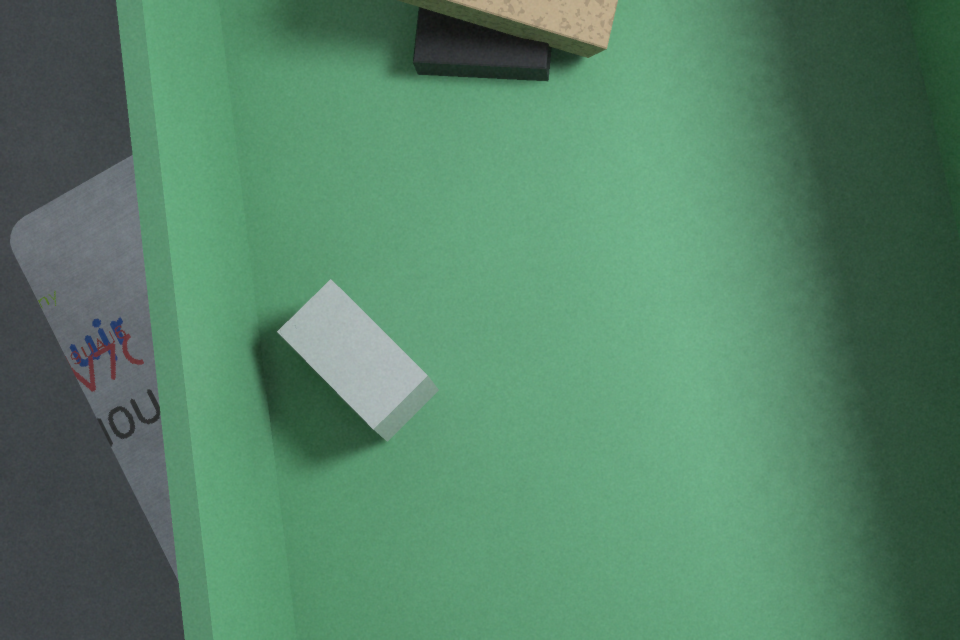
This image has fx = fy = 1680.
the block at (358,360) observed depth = 85.8 cm
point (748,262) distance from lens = 89.1 cm
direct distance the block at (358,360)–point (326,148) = 13.8 cm
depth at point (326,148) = 93.0 cm
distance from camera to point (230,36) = 95.1 cm
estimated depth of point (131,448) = 90.6 cm
